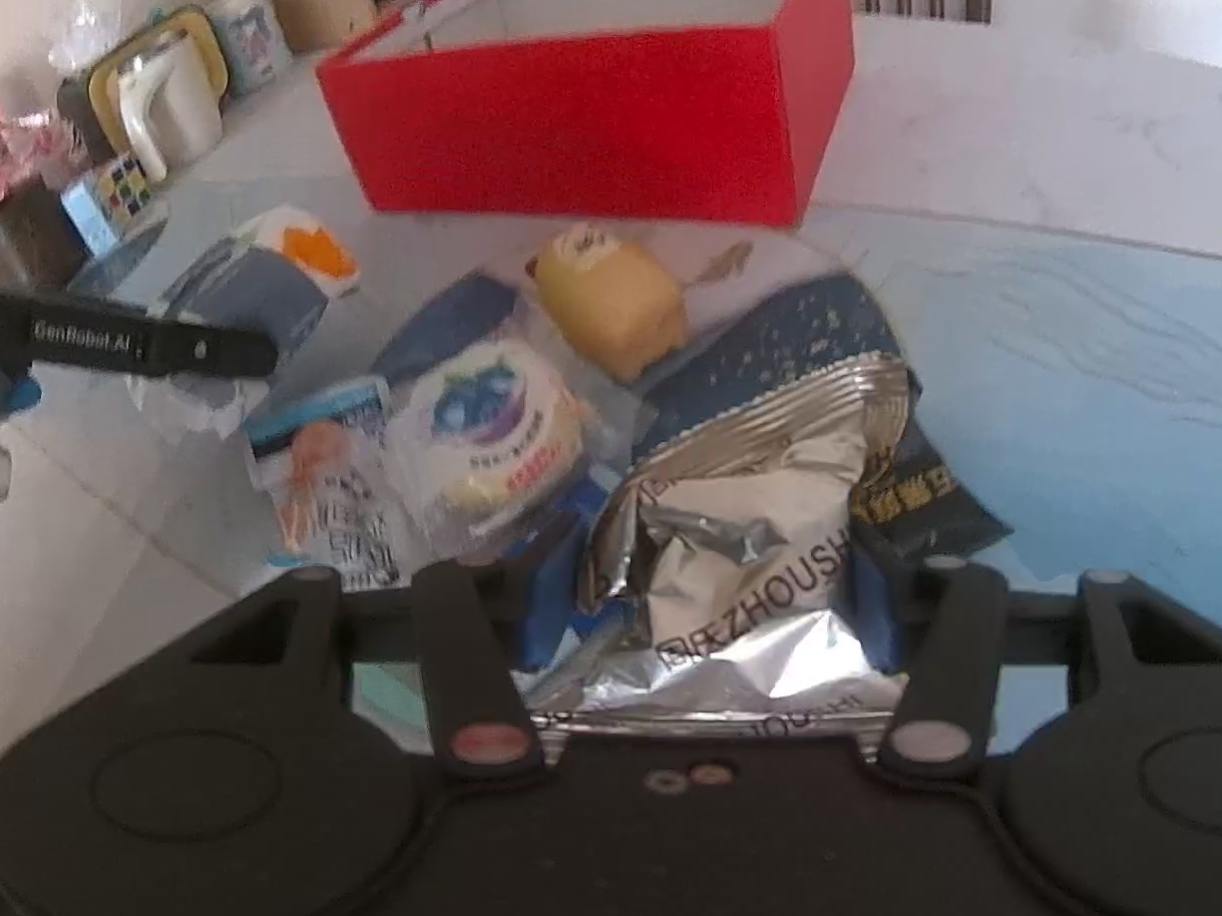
compared to the silver snack bag seen at 742,532, is the round blueberry pastry packet closer to or farther from the camera?
farther
in this photo, which way does the yellow bear-shaped bread have to slide to end up at the small black sachet: right or left?
right
From the camera's view, to reach the round blueberry pastry packet, which way must the silver snack bag seen at 742,532 travel horizontally?
left
Does the yellow bear-shaped bread measure narrower than 0.06 m? (yes/no)
yes
For reaching the silver snack bag seen at 742,532, does the yellow bear-shaped bread go up or down in the picture?
down
Does the small black sachet lie closer to the camera than the silver snack bag seen at 742,532, or farther from it?
farther
